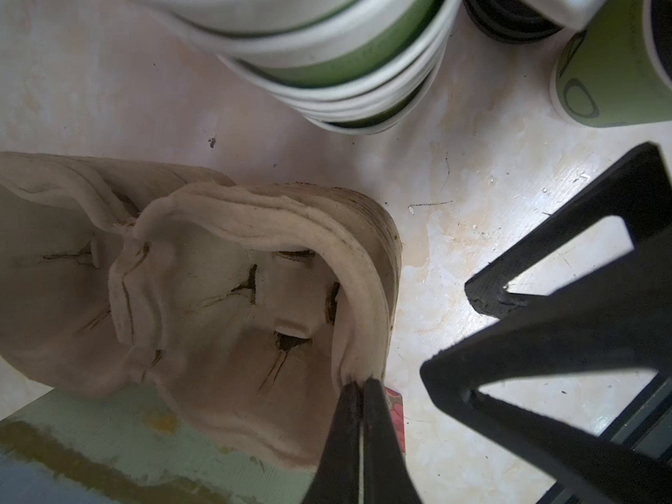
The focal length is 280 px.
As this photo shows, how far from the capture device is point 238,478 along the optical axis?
0.531 ft

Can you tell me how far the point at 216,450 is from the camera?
0.559ft

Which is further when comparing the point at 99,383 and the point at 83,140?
the point at 83,140

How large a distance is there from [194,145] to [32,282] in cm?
14.2

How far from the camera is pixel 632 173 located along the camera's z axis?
0.268 feet

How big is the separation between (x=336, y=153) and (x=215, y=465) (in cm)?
20.8

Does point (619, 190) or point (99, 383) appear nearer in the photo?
point (619, 190)

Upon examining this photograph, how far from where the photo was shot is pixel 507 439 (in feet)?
0.25

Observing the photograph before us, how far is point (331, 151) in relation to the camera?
0.756 feet

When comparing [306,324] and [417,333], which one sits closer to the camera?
[306,324]

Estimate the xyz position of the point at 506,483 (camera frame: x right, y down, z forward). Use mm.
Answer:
(160, 202, 258)

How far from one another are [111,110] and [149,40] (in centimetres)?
6.8

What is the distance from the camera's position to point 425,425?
0.26 m

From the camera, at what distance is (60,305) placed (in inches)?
6.65

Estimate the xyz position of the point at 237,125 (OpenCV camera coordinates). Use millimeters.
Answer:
(-82, -100, 242)

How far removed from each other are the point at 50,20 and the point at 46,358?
0.28 metres

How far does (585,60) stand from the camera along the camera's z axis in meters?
0.14
